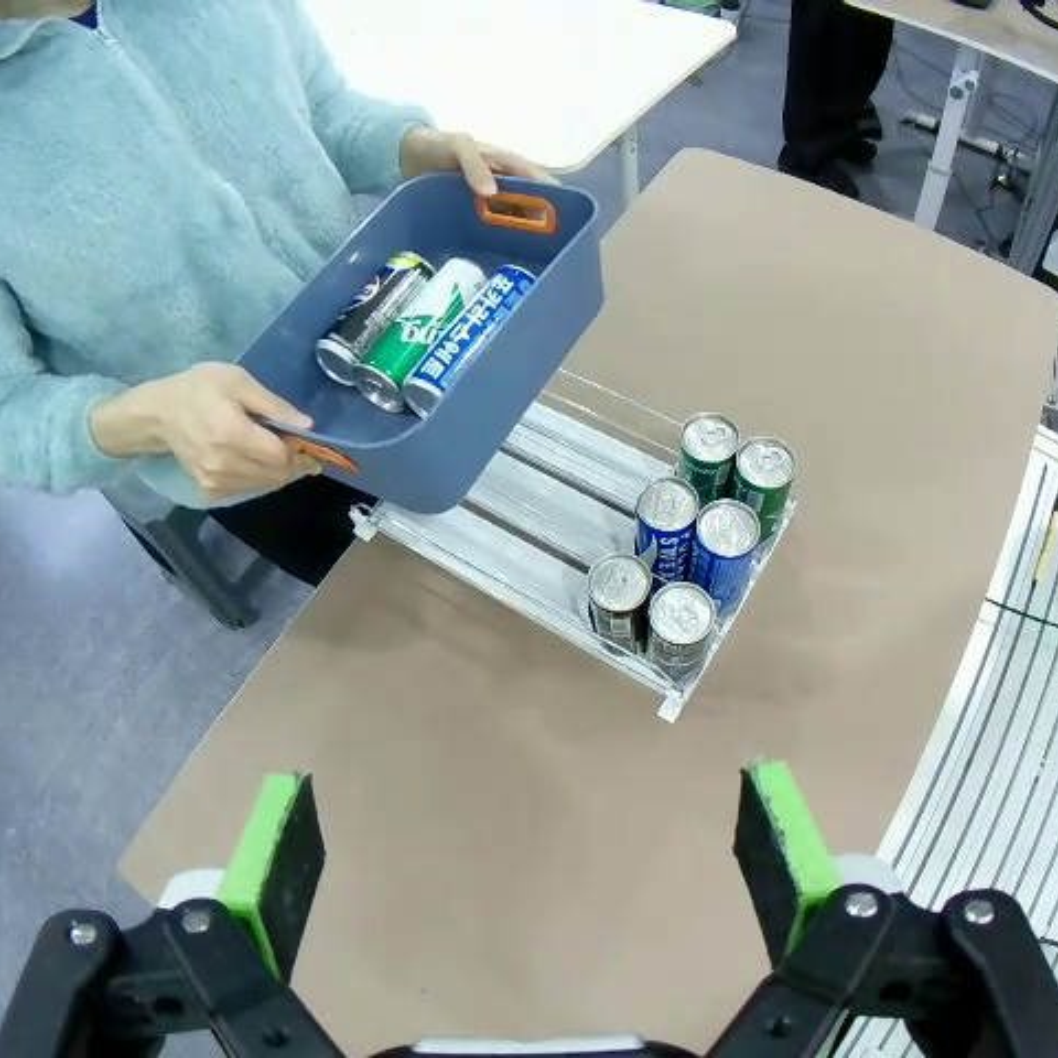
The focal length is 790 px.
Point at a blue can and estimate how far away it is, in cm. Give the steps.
Location: (730, 527)
Endpoints: (696, 551), (752, 559)
Span in the image = √((752 − 696)² + (559 − 551)²) = 57 px
True span ≈ 4.6 cm
Depth = focal length × true span ÷ span in the image = 790 × 4.6 ÷ 57 = 63.8 cm
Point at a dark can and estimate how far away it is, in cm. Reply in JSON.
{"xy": [397, 285], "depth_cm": 61.8}
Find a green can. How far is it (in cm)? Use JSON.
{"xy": [435, 307], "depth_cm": 60.6}
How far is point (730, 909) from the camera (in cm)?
60.9
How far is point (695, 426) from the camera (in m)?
0.66
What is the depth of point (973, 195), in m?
2.22
